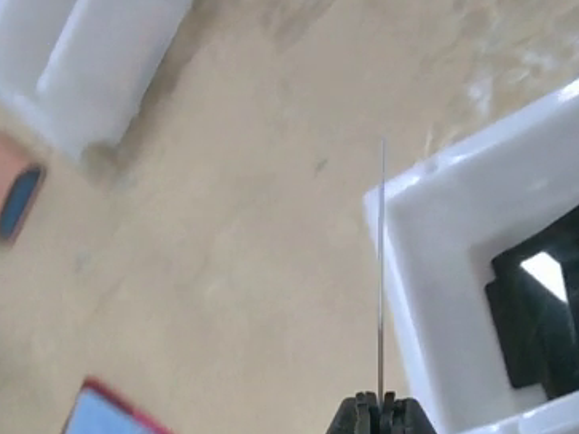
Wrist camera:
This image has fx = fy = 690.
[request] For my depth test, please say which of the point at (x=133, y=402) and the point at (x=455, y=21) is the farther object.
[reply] That would be the point at (x=133, y=402).
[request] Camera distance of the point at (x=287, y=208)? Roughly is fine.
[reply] 44cm from the camera.
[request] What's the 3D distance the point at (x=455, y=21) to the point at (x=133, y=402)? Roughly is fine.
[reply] About 32cm apart.
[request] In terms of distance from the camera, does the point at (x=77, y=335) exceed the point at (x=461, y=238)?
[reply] yes
